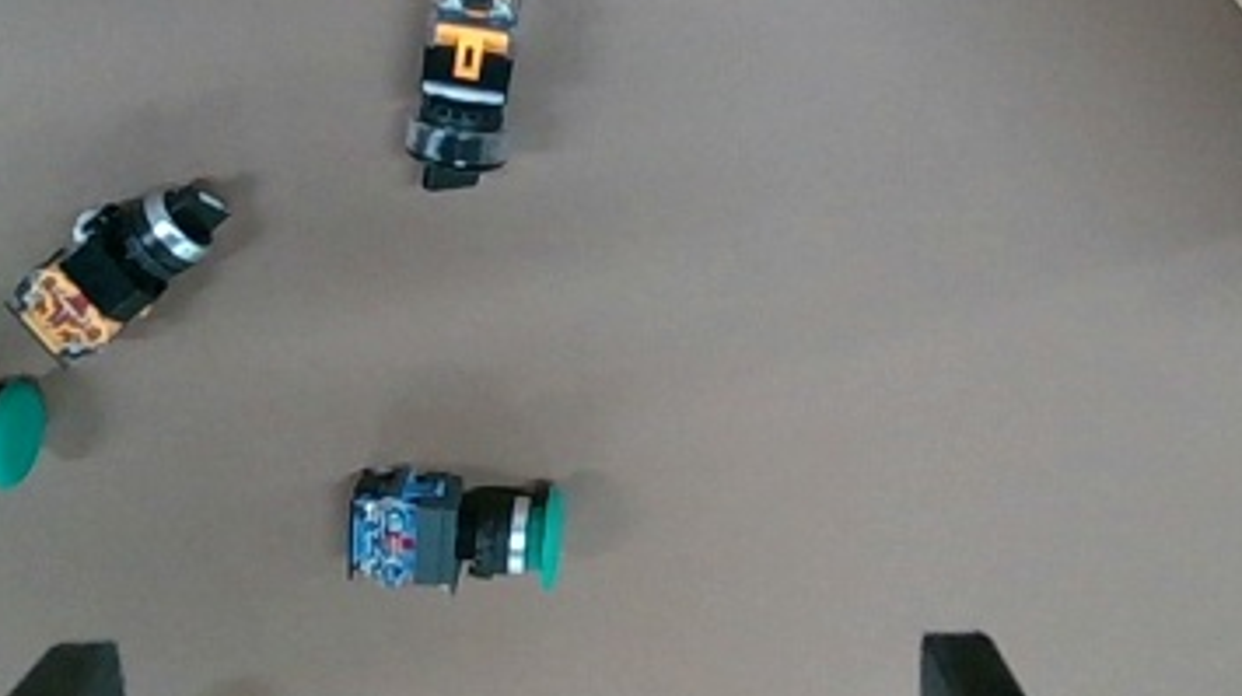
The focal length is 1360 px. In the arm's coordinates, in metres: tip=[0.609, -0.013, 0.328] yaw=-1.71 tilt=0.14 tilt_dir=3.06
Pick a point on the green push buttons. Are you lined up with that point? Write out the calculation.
Green push buttons: pixel (453, 533)
Where the gripper would land: (565, 103)
Gap right in the picture ~ -0.044 m
Gap up in the picture ~ -0.156 m
Picture right, in the arm's axes = (cos(yaw), sin(yaw)) = (cos(-1.71), sin(-1.71)) = (-0.139, -0.990)
Picture up, in the arm's axes = (-sin(yaw), cos(yaw)) = (0.990, -0.139)
Move = gap right * picture right + gap up * picture up = -0.044 * (-0.139, -0.990) + (-0.156) * (0.990, -0.139) = (-0.148, 0.065) m
Target = tip + move = (0.609, -0.013) + (-0.148, 0.065) = (0.461, 0.052) m
Distance to move = sqrt((-0.148)**2 + 0.065**2) = 0.162 m
Lined up (within 0.02 m)? 0.162 >= 0.02, so no
